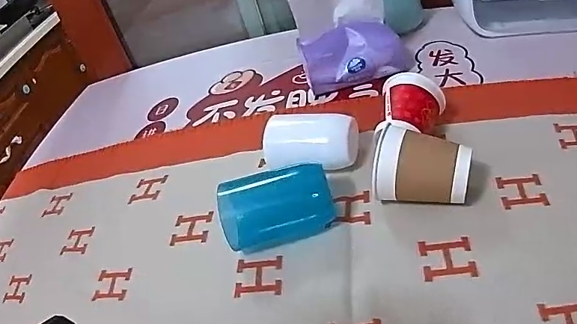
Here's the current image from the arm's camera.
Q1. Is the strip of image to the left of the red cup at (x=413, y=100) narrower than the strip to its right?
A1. no

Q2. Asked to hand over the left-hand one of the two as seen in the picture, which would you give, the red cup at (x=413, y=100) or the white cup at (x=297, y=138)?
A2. the white cup

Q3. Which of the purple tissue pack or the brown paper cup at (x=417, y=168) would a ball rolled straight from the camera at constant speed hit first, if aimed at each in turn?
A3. the brown paper cup

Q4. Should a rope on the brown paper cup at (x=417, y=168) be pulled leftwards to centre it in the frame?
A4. yes

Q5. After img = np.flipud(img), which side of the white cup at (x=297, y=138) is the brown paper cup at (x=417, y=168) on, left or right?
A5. right

